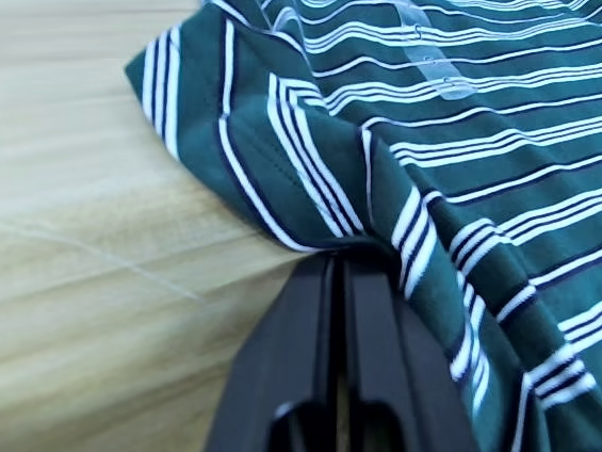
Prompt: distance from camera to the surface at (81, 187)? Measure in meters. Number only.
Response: 0.098

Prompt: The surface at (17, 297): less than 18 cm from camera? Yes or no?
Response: yes

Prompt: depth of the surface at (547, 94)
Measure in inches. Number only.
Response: 6.4

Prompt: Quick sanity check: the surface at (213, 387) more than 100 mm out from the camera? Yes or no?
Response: no

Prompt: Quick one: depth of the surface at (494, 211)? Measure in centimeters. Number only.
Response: 11.5

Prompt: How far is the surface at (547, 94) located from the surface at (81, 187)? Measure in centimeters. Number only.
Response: 20.8

